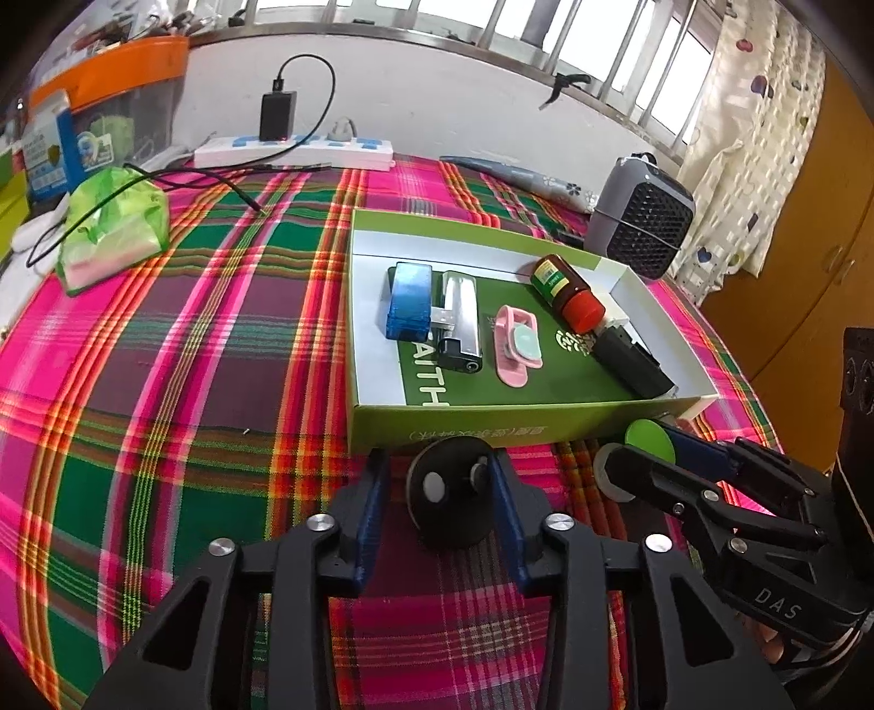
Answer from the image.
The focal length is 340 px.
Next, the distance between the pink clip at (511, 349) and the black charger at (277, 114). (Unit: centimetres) 38.5
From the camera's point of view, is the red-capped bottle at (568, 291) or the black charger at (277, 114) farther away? black charger
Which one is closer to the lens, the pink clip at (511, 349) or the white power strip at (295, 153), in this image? pink clip
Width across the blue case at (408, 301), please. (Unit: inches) 0.9
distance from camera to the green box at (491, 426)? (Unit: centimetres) 12.7
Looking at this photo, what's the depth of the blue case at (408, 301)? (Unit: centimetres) 16.9
